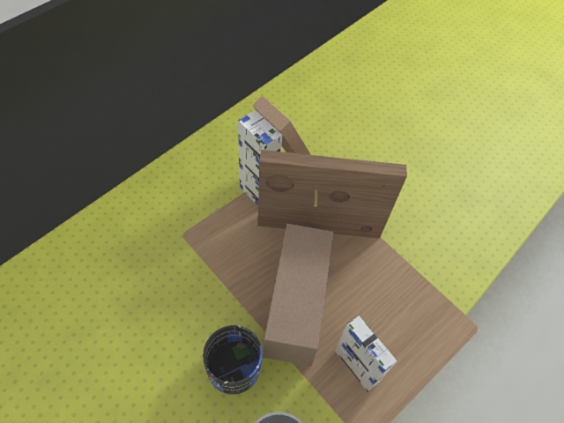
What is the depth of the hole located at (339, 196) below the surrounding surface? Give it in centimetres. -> 1.1 centimetres
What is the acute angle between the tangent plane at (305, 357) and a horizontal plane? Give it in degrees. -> 90 deg
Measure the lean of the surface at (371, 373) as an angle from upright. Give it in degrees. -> 0 deg
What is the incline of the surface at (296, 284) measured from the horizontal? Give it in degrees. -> 0 deg
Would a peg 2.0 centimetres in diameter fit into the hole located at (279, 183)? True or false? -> True
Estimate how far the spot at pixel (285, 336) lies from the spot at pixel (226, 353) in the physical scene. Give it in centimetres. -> 12.0 centimetres
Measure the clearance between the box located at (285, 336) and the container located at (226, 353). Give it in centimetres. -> 0.4 centimetres
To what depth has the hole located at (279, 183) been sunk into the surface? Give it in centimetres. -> 0.7 centimetres
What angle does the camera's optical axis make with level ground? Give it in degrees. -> 57 deg
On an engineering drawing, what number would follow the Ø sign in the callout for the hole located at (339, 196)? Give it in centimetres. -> 3.3 centimetres
